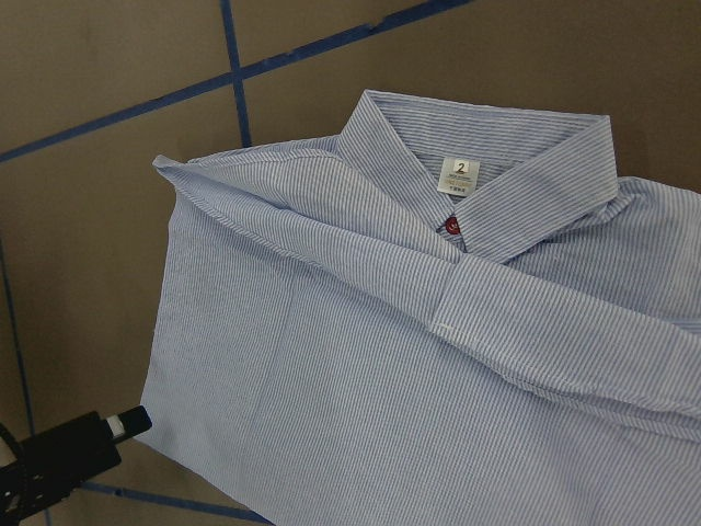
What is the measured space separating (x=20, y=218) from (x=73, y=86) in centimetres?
18.0

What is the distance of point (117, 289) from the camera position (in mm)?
525

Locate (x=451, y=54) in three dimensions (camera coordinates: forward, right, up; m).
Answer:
(0.343, 0.068, 0.140)

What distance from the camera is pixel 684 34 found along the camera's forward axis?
0.284 metres

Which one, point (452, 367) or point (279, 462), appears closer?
point (452, 367)

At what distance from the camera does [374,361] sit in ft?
1.221

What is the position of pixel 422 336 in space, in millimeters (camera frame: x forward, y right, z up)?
(357, 50, -53)

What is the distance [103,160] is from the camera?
20.16 inches

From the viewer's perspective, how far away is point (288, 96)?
40.4cm

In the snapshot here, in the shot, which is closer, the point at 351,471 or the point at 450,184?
the point at 450,184

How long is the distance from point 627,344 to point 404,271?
0.136 metres

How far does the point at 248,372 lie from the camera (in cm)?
42.8

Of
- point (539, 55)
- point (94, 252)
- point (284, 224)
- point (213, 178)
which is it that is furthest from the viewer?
point (94, 252)

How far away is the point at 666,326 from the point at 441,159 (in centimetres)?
16.7

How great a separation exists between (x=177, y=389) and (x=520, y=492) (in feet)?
1.000

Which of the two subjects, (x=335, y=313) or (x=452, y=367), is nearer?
(x=452, y=367)

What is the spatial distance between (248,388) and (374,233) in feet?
0.591

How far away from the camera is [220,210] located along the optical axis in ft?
1.333

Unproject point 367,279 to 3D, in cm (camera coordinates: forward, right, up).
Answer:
(35.2, 1.1, -1.3)

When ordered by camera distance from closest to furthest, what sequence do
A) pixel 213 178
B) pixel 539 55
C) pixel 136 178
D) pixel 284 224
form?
pixel 539 55
pixel 284 224
pixel 213 178
pixel 136 178

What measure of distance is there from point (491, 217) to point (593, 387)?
0.390 ft

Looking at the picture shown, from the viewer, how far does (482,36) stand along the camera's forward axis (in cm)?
33.3

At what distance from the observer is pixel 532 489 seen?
12.93 inches
